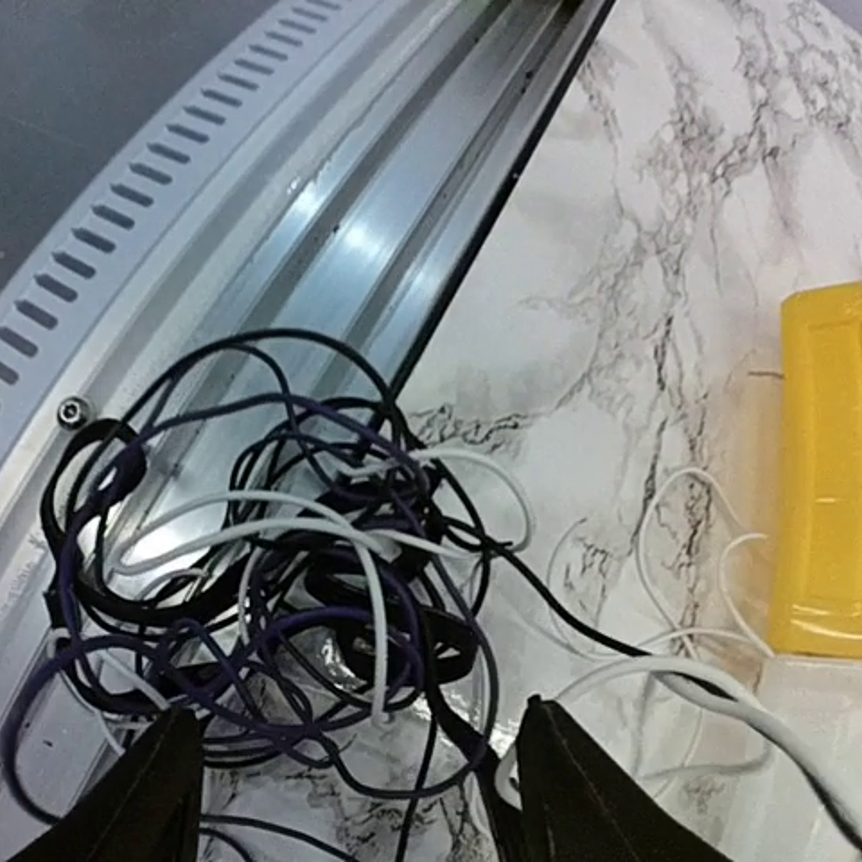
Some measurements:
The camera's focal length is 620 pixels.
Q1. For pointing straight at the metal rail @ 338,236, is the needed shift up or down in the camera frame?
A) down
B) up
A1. B)

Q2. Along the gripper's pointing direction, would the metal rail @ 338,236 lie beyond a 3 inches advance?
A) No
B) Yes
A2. B)

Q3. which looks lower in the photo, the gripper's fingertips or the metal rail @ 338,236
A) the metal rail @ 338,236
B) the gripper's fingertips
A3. B)

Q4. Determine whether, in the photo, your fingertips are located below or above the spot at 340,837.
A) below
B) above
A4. B)

